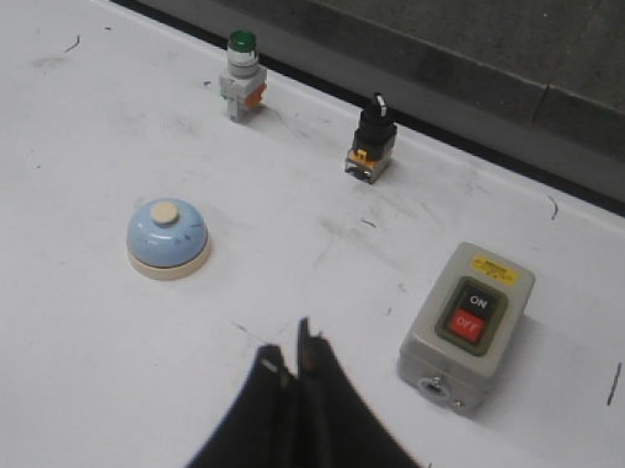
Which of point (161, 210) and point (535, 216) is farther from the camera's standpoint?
point (535, 216)

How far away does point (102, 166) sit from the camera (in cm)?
51.6

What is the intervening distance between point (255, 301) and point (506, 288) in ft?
0.567

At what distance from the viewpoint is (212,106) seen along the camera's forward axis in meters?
0.582

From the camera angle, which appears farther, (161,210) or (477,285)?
(161,210)

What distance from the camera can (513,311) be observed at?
15.54 inches

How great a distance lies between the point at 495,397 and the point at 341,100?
12.73 inches

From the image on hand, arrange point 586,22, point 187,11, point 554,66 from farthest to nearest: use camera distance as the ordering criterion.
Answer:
1. point 187,11
2. point 586,22
3. point 554,66

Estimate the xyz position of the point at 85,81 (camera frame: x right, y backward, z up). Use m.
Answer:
(-0.224, -0.589, 0.151)

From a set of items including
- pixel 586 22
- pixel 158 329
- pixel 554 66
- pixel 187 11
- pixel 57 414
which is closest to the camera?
pixel 57 414

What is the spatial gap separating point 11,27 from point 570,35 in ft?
1.821

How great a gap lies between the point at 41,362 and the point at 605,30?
52.9 centimetres

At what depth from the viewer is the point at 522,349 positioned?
437 millimetres

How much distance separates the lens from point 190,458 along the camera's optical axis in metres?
0.365

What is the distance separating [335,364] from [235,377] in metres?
0.312

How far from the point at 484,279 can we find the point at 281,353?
32.5 centimetres

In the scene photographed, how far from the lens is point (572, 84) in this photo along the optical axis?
48.4cm

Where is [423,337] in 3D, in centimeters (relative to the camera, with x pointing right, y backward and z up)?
(6.8, -37.7, -6.3)

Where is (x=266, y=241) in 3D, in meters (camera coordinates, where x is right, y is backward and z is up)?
(-0.037, -0.480, -0.006)

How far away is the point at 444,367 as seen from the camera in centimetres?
37.7

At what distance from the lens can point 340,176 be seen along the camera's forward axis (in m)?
0.535

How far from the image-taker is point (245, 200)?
1.661 ft

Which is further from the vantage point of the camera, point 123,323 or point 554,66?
point 554,66
